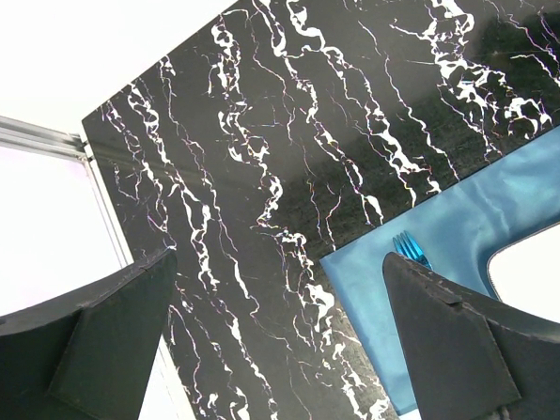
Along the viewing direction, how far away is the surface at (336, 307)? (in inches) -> 17.3 inches
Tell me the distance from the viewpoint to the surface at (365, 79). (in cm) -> 44.3 centimeters
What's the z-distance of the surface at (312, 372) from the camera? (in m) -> 0.445 meters
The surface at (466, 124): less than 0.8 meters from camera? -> yes
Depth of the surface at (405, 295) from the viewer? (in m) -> 0.126 meters
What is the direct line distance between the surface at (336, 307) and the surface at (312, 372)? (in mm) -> 87 millimeters
